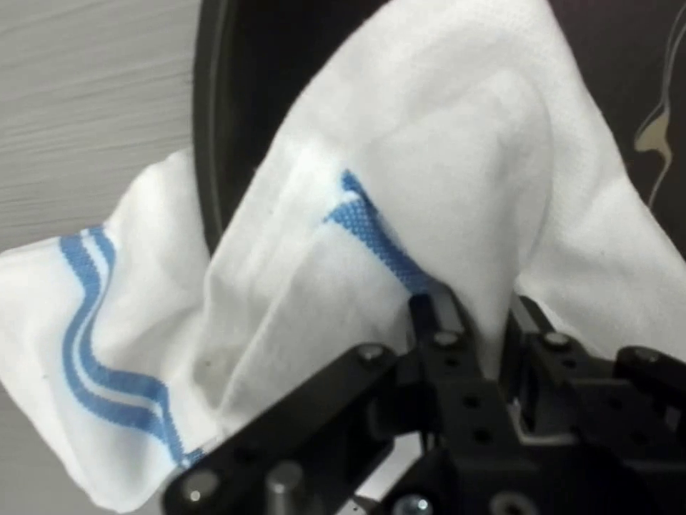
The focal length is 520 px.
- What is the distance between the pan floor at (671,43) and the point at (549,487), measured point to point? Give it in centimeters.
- Close to 13.9 cm.
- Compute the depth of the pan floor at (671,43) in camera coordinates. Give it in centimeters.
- The pan floor at (671,43) sits about 15.0 cm away.
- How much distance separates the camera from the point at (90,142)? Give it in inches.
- Around 9.9 in.
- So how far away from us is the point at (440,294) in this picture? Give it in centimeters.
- The camera is 15.7 cm from the point at (440,294).
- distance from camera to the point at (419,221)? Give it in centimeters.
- Somewhere near 14.5 cm.
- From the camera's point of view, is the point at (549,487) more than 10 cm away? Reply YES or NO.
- NO
